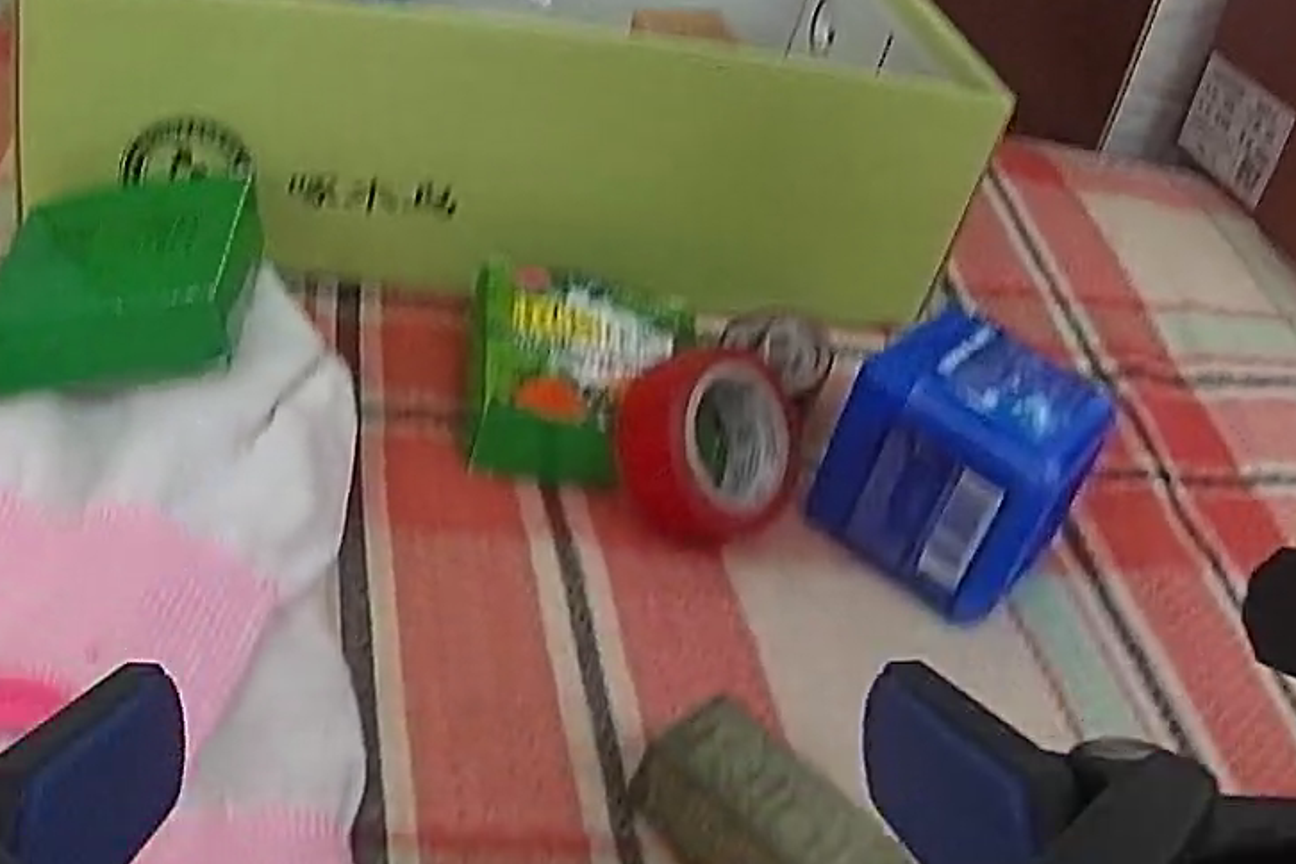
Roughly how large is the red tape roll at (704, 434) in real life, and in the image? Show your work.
Physical size: about 4.6 cm
Opposite edges: (706, 348), (706, 543)
Size in the image = 543 - 348 = 195 px
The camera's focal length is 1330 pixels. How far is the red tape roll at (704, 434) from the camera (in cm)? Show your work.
Distance from the camera = focal length * physical size / size in the image = 1330 * 4.6 / 195 = 31.4 cm
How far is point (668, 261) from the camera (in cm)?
38.4
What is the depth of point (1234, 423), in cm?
42.0
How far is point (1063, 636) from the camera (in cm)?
32.2
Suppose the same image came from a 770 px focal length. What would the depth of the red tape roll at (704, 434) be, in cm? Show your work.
Distance from the camera = focal length * physical size / size in the image = 770 * 4.6 / 195 = 18.2 cm
